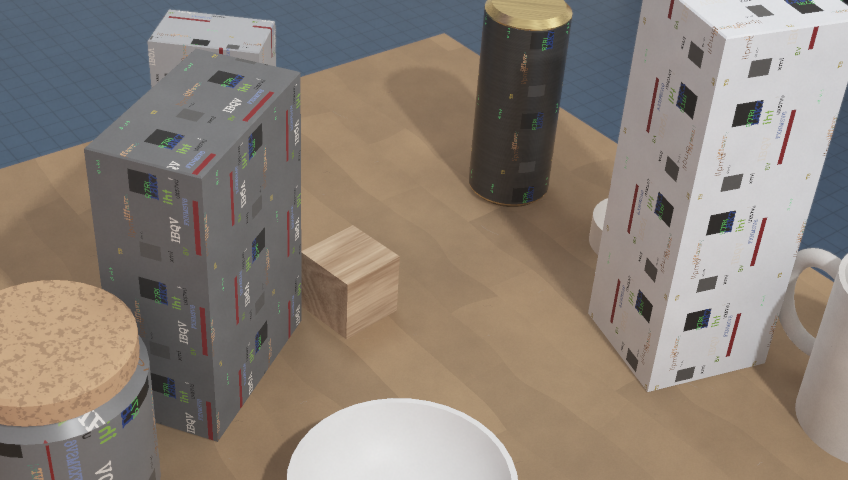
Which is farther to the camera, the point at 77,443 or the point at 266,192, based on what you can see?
the point at 266,192

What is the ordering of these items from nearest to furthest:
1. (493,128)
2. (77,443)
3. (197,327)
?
(77,443) < (197,327) < (493,128)

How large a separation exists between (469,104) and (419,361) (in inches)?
11.23

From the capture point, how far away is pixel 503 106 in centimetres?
75.8

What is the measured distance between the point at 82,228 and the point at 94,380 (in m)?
0.27

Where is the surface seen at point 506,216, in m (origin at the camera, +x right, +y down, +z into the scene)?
(0.053, -0.015, 0.796)

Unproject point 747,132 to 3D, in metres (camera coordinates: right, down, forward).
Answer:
(0.152, -0.051, 0.582)

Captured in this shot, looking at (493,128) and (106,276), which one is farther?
(493,128)

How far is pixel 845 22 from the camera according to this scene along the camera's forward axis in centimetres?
56.4

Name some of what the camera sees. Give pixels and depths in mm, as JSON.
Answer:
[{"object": "mug", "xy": [826, 354], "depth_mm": 623}, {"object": "can", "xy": [518, 99], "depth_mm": 752}]

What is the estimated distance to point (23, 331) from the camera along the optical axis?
53.2 cm

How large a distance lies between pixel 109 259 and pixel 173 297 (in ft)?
0.11

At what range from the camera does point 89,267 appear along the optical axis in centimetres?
73.0

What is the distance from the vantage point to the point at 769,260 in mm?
642

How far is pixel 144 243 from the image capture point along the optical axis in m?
0.56

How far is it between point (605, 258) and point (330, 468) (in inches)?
7.85

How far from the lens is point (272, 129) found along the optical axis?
1.935 ft

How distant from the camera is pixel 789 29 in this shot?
1.817 ft
